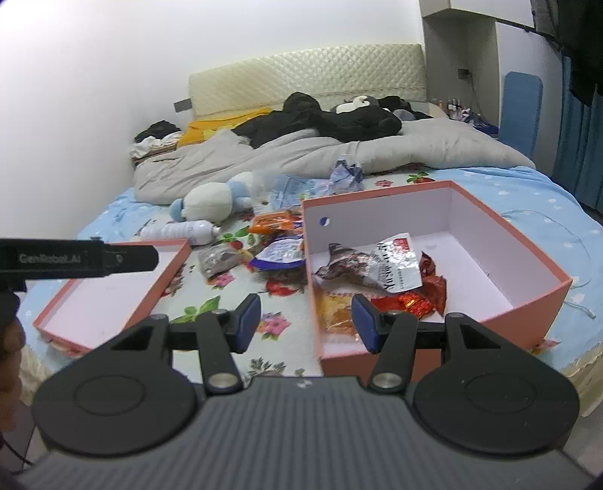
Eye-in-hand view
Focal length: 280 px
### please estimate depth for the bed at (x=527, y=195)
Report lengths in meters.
0.622m

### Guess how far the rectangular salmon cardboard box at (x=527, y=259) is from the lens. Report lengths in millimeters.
298mm

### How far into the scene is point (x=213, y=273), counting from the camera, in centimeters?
53.7cm

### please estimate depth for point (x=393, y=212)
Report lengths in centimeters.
52.9cm

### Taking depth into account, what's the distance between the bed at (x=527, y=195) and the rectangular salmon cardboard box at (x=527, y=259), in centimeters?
49.1cm

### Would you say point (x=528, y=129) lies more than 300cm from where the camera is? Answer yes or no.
No

